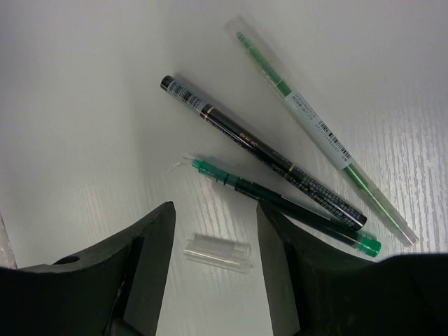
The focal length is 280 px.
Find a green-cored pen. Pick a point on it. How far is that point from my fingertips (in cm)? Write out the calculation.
Where the fingertips would meet: pixel (215, 206), depth: about 14.9 cm
Green-cored pen: pixel (241, 34), depth: about 15.4 cm
Ahead = object depth - fingertip depth = 15.4 - 14.9 = 0.5 cm
Right of the fingertips: about 1.4 cm
Down from the fingertips: about -9.5 cm
Total distance = sqrt(ahead^2 + right^2 + down^2) = sqrt(0.5^2 + 1.4^2 + (-9.5)^2) = 9.6 cm
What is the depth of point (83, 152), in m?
0.21
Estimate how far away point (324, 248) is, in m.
0.08
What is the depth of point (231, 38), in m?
0.16
